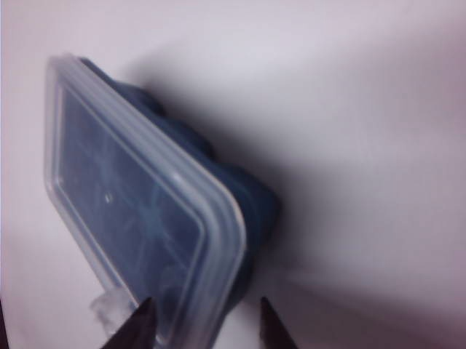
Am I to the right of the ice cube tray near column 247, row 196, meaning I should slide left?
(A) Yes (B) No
B

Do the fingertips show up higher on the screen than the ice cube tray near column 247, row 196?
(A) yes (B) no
B

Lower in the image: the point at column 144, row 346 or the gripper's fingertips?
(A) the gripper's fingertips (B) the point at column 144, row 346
B

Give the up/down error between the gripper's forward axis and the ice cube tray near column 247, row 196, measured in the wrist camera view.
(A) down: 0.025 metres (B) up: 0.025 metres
B

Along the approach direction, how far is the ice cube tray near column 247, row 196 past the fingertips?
0.017 metres.

